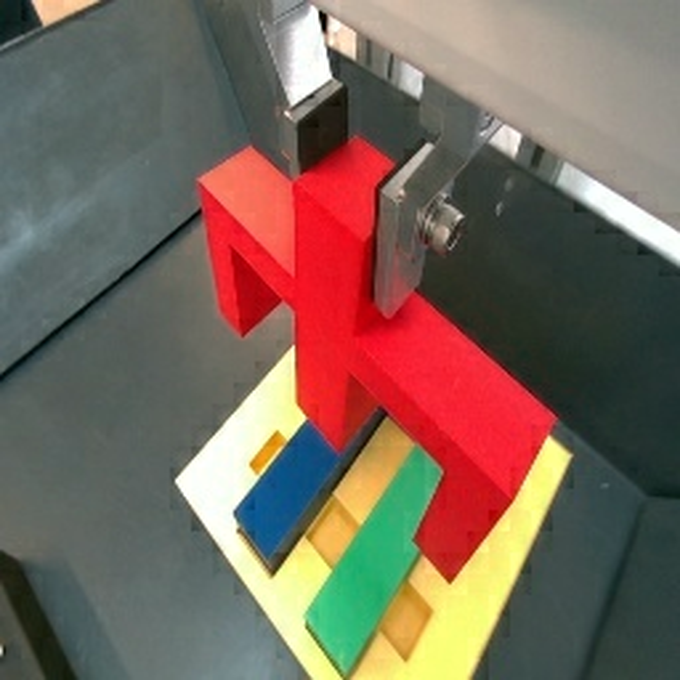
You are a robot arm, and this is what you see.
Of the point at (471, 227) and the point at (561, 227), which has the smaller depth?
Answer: point at (561, 227)
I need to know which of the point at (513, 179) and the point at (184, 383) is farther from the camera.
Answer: point at (184, 383)
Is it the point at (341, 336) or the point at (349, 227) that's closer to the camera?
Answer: point at (349, 227)
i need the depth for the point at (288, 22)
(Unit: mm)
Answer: 119
